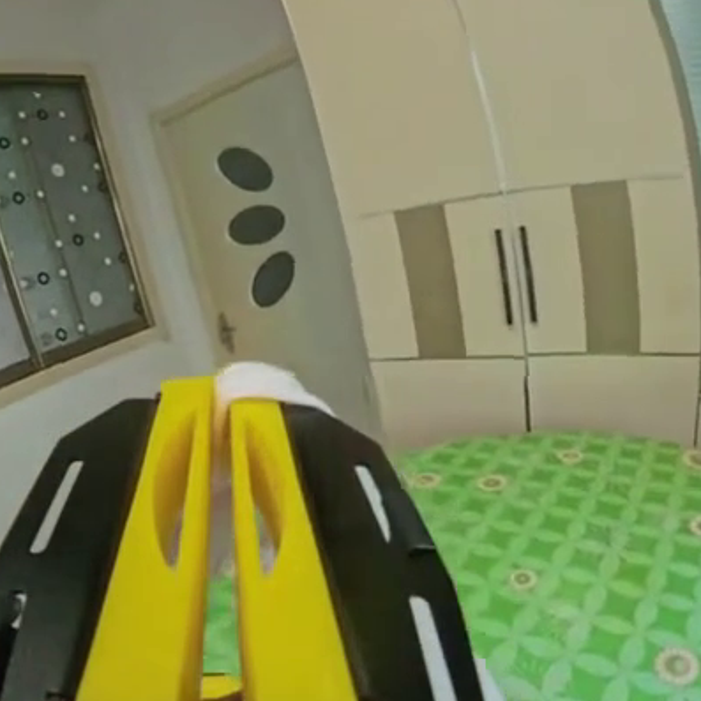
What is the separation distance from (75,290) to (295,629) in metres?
2.389

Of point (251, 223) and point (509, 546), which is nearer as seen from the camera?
point (509, 546)

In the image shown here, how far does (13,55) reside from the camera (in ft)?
5.909

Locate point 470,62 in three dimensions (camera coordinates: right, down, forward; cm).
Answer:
(31.5, -70.1, 113.1)

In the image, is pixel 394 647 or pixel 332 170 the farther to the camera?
pixel 332 170

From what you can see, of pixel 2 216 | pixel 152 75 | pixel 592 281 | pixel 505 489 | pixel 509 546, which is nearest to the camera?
pixel 509 546

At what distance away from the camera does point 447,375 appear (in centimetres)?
139.8

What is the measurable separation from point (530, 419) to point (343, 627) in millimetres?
1364

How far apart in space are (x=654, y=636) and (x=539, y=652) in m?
0.162

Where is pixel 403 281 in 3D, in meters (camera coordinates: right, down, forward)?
(0.146, -0.190, 1.384)

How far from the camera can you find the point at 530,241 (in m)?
1.207

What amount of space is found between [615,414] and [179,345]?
2070 mm

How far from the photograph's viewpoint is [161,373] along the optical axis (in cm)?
241.5

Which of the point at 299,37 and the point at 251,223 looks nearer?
the point at 299,37

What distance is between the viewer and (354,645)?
0.063 m

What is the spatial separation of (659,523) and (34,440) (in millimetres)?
2133

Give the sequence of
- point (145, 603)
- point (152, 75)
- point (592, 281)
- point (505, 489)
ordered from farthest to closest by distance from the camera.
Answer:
point (152, 75), point (592, 281), point (505, 489), point (145, 603)

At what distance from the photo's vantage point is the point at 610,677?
477 mm

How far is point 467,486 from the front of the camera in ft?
3.146

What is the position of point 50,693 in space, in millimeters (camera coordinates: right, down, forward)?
(-38, 44, 46)

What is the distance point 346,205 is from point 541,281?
549 millimetres

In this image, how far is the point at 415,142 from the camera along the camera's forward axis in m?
1.254

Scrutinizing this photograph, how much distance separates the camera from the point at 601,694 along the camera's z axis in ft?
1.497
